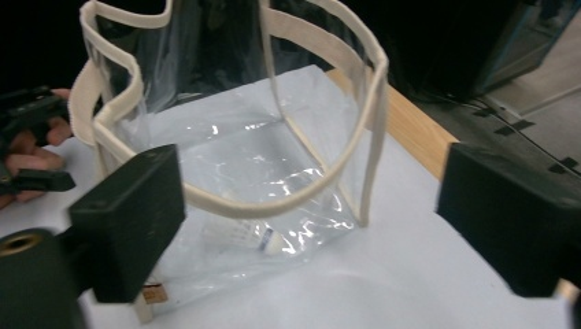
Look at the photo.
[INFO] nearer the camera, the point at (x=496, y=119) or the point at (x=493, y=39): The point at (x=493, y=39)
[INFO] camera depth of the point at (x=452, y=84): 1.48 meters
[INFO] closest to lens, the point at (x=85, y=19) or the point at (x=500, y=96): The point at (x=85, y=19)
